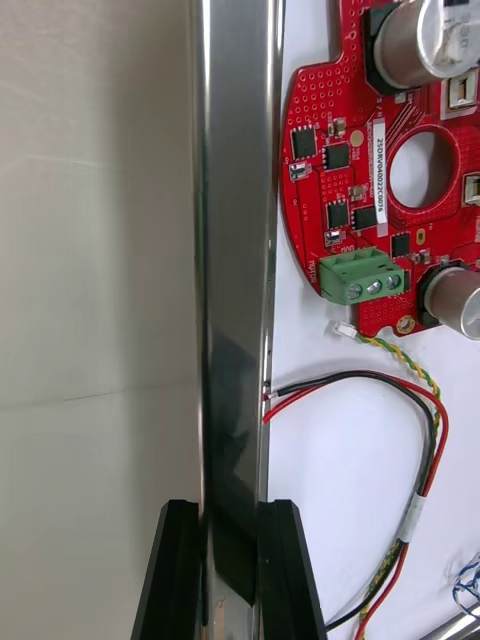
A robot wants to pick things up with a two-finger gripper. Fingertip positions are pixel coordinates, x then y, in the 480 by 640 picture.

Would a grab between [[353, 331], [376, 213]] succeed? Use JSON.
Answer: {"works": true}

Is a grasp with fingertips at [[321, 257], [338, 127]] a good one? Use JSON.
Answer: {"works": false, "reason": "misses"}

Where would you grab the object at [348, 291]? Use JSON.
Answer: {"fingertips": [[356, 322], [371, 224]]}

